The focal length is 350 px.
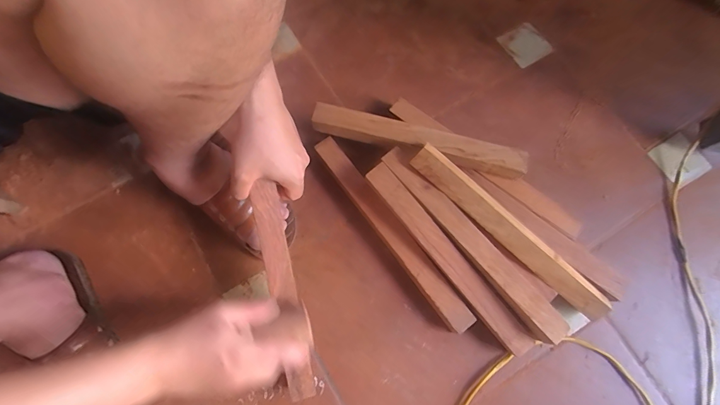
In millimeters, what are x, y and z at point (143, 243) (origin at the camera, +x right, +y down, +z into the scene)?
(-322, 60, 524)

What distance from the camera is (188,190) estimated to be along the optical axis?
462 millimetres

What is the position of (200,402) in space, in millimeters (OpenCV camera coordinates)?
(-211, 265, 468)

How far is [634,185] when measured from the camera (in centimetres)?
57.1

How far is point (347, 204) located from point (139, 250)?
1.028 feet

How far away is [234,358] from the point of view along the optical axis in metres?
0.338

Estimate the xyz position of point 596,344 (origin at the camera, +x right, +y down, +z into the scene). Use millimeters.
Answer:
(333, 200, 496)

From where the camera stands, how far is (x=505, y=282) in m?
0.456

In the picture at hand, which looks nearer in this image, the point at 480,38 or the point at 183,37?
the point at 183,37

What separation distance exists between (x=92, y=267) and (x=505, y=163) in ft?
1.997

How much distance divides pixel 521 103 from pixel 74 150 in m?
0.740

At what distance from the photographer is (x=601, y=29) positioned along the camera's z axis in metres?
0.643

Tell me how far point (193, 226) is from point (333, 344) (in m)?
0.271

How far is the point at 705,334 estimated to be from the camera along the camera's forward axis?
20.11 inches

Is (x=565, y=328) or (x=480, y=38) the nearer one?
(x=565, y=328)

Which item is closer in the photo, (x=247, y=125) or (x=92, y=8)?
(x=92, y=8)

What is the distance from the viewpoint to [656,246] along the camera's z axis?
53.7 centimetres

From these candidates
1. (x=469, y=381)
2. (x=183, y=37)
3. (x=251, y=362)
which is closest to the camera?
(x=183, y=37)

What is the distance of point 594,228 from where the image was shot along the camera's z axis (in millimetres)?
553

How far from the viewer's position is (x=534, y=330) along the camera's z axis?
45.6 centimetres

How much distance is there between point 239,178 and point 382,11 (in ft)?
1.475

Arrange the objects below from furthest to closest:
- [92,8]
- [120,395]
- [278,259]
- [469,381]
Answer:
1. [469,381]
2. [278,259]
3. [120,395]
4. [92,8]

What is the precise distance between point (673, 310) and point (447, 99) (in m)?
0.464
